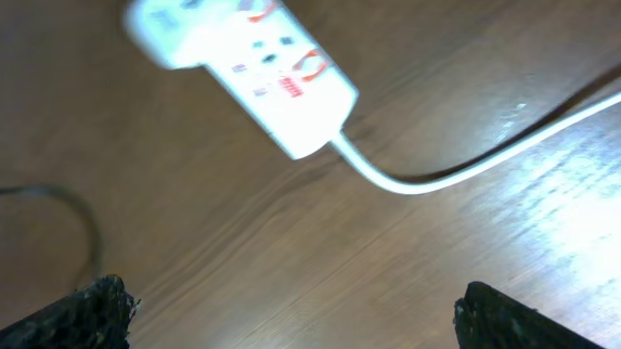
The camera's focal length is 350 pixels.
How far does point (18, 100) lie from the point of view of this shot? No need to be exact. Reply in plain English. Approximately 0.29 m.
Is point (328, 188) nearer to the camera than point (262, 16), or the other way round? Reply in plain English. Looks like point (262, 16).
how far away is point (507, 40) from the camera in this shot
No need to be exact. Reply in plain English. I'd estimate 0.26 m.
